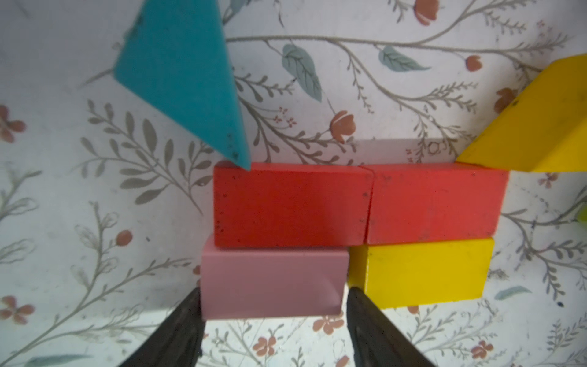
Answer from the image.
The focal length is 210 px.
### camera to the pink block seen at (x=272, y=282) distance pls
No need to be exact.
82 mm

### How far is point (x=436, y=342) from me, looking through this camera? No need to be exact.
125 mm

### Is it the case that point (x=491, y=344) lies farther from the camera than the yellow block seen at (x=422, y=273)?
yes

### Find the depth of point (x=288, y=304). No need to be exact.
84 mm

